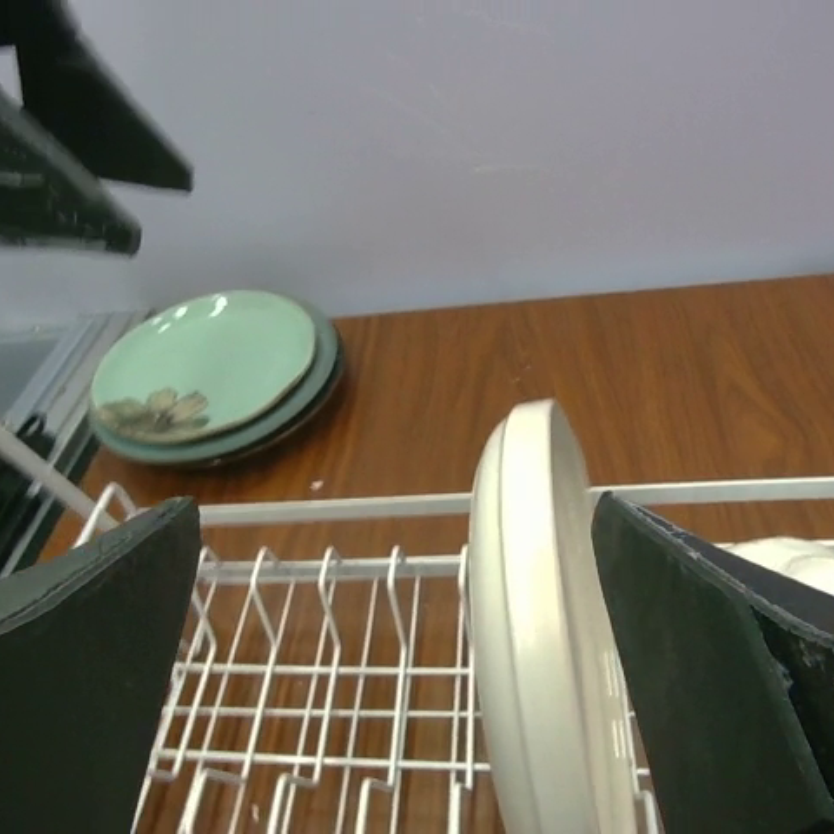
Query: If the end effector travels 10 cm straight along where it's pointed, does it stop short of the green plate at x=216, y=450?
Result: Yes
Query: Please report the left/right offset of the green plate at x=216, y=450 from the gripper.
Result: Left 0.141 m
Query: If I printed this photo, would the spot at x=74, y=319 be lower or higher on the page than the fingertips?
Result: Higher
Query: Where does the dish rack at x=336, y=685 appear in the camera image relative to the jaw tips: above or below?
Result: Below
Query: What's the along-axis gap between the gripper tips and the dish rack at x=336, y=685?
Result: 0.060 m
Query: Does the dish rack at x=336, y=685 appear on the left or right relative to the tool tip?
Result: Left
